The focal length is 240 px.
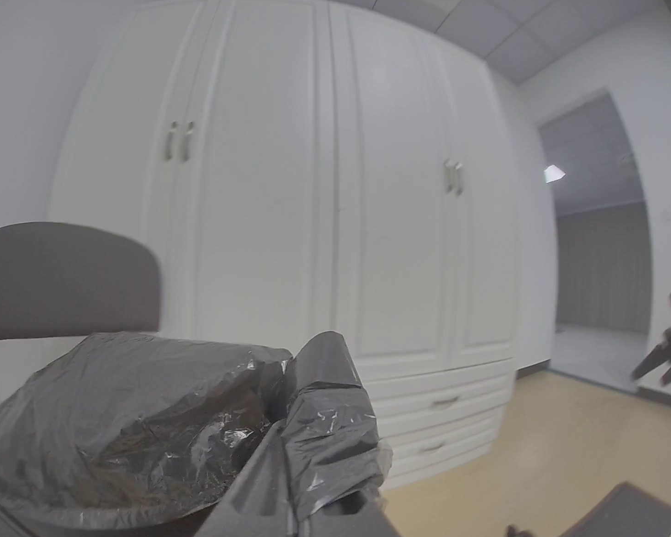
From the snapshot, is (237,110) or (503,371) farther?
(503,371)

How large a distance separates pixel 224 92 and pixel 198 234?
40.9 centimetres

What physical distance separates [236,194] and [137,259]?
0.877 ft

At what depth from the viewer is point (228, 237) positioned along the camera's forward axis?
0.513 m

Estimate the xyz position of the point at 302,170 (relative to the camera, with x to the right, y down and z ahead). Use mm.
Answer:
(-77, -248, 580)

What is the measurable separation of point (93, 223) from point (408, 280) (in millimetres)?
845

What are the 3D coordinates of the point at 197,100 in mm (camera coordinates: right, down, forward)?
(-344, -468, 507)

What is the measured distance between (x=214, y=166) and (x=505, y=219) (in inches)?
38.57

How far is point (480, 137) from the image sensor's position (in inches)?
31.98

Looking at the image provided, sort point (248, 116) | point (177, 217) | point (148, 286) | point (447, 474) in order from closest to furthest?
point (148, 286), point (177, 217), point (248, 116), point (447, 474)

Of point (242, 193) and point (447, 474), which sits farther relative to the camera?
point (447, 474)

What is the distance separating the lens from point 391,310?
0.632m

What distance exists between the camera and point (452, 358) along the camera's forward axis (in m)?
0.698

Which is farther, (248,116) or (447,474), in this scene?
(447,474)

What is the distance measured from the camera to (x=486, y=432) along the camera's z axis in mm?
760

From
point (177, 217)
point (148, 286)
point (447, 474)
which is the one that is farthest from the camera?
point (447, 474)

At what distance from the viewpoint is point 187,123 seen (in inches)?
19.50

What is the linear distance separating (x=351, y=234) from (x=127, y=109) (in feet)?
2.349

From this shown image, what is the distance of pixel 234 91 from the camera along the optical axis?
0.539 m

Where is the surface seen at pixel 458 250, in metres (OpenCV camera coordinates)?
(0.384, -0.064, 0.723)

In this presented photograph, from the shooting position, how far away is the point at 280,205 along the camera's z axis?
1.827ft

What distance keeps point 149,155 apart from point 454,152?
90.9cm

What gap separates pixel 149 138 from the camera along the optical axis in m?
0.462
